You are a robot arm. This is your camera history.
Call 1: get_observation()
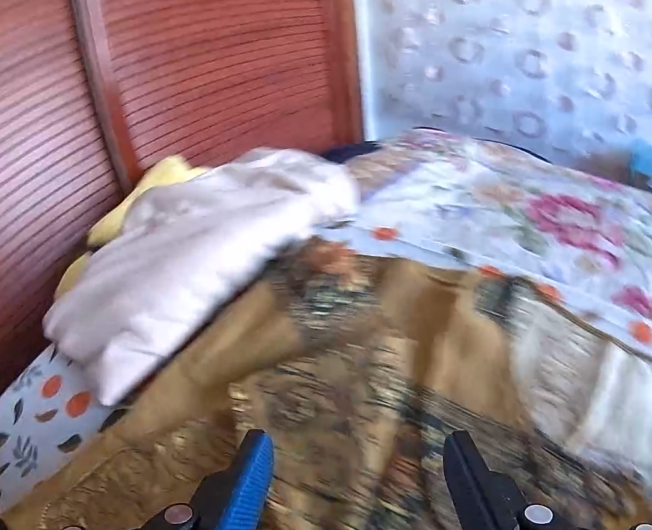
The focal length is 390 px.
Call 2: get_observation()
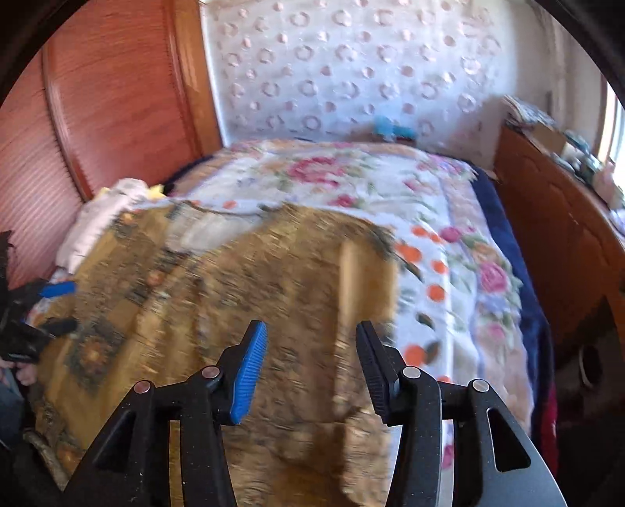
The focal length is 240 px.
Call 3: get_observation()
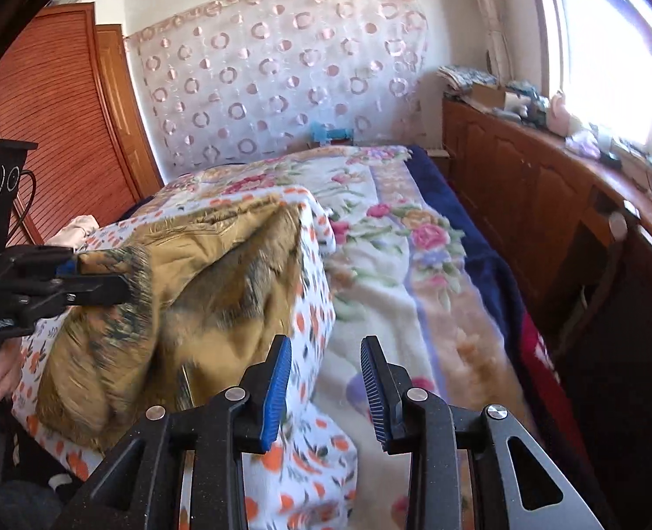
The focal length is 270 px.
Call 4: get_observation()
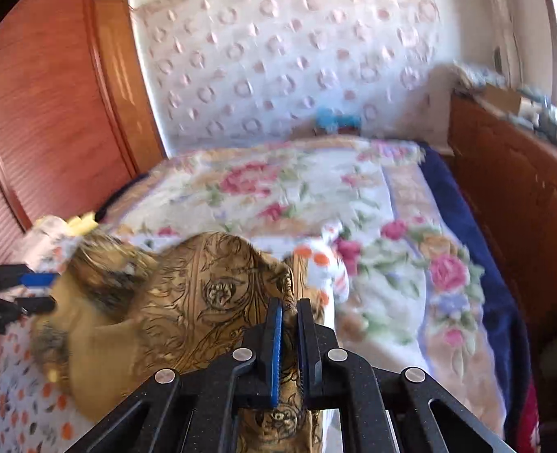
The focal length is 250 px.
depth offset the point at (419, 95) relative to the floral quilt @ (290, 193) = 20 inches
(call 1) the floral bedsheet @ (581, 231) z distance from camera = 29 inches
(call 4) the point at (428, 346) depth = 15 inches
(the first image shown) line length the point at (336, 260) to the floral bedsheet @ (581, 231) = 29 inches
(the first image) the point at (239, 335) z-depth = 8 inches
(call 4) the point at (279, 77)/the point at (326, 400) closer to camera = the point at (326, 400)
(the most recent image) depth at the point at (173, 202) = 38 inches
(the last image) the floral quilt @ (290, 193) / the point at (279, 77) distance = 48 inches
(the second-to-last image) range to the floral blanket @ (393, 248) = 26 inches
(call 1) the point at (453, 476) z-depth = 3 inches
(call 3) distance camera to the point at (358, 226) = 30 inches
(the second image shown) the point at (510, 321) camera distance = 17 inches
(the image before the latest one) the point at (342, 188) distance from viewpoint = 39 inches
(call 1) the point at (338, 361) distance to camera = 8 inches
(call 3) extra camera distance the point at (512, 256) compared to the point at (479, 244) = 19 inches
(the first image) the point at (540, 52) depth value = 53 inches
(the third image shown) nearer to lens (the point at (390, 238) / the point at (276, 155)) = the point at (390, 238)
